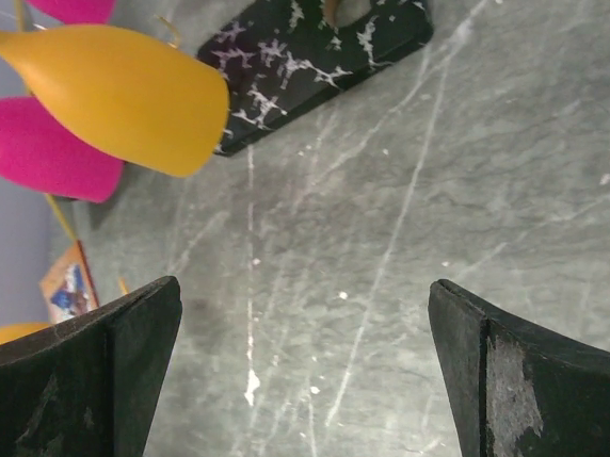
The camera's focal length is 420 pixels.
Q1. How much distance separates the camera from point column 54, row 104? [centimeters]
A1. 23.5 cm

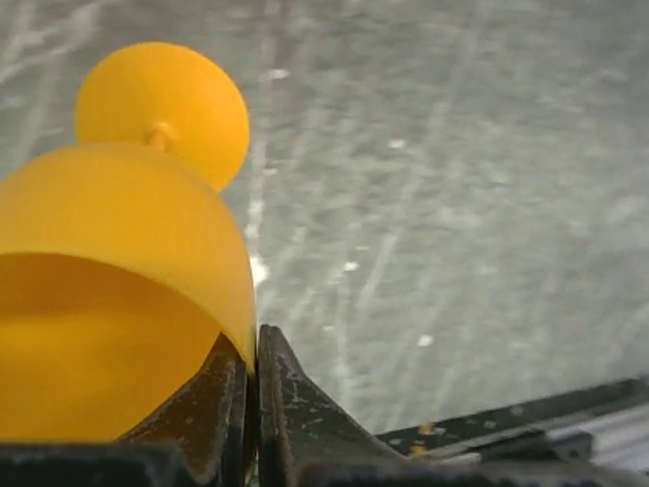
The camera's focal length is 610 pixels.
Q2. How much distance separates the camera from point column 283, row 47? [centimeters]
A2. 37.4 cm

